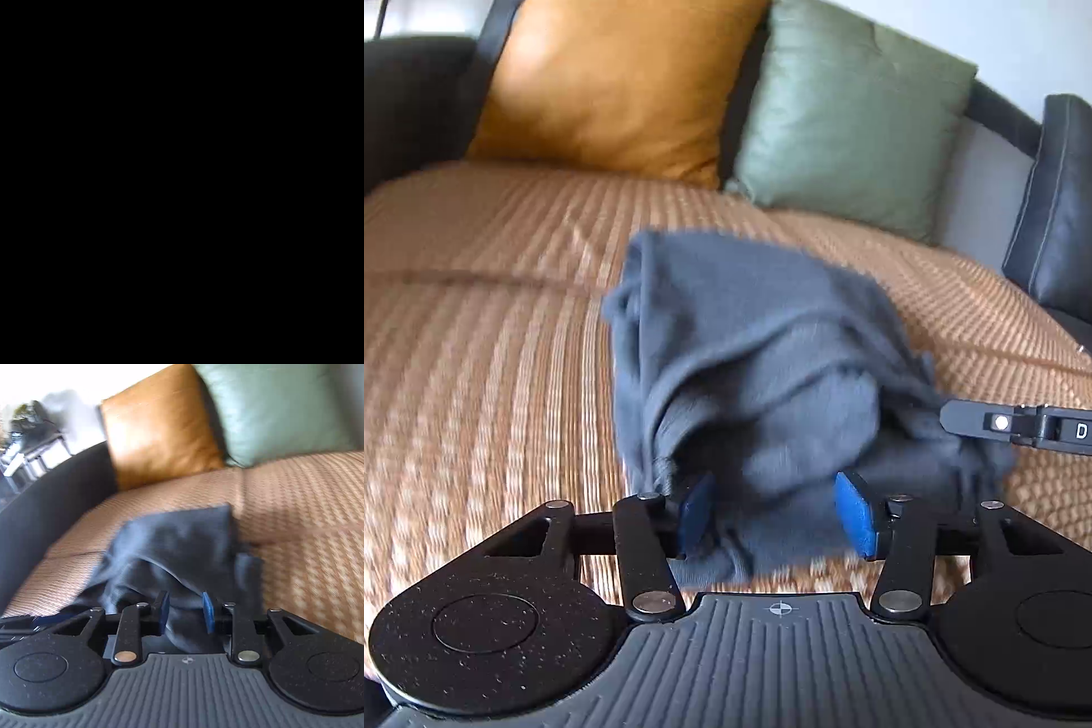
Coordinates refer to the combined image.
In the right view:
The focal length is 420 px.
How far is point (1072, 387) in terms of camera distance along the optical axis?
0.418 meters

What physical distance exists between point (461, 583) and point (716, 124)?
67.1cm

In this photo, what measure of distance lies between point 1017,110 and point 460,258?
115.1 centimetres

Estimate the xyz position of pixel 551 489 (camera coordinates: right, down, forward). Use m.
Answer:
(-0.086, 0.059, 0.182)

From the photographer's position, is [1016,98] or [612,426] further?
[1016,98]

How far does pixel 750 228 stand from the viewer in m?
0.541

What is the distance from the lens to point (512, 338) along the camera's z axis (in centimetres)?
25.5

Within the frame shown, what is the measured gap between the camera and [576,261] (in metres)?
0.354

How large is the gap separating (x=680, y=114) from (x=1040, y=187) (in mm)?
840

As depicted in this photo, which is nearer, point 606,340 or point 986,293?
point 606,340

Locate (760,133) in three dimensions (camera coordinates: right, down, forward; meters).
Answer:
(0.043, -0.377, 0.611)

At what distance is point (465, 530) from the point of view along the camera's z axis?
0.500ft

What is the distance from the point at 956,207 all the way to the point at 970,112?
0.242 metres

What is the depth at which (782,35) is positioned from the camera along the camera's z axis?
53.0 cm

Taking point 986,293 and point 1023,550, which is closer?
point 1023,550

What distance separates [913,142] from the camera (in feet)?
2.012

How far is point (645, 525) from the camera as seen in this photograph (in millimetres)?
86
